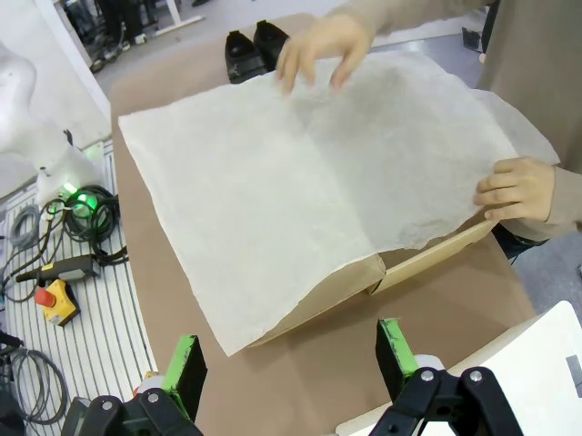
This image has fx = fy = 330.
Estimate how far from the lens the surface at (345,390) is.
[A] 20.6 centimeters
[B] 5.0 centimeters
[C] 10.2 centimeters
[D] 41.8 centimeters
D
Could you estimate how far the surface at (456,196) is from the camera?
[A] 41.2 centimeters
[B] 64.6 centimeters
A
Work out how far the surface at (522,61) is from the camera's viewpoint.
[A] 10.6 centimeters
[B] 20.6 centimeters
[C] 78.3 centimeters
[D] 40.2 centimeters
D
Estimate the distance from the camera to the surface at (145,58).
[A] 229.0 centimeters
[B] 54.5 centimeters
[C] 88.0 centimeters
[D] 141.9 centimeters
A
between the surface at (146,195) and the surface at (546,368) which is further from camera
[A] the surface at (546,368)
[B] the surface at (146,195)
B
